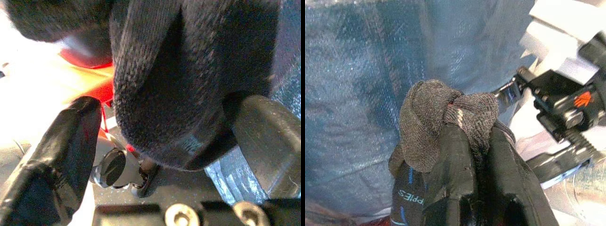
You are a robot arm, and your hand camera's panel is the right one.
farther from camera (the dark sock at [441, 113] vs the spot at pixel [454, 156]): dark sock at [441, 113]
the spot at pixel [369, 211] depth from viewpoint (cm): 37.8
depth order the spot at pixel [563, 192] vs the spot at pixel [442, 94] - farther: spot at pixel [563, 192]
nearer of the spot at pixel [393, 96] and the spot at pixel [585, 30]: spot at pixel [585, 30]
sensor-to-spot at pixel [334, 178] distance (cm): 26.4
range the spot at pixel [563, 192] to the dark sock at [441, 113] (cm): 34.3
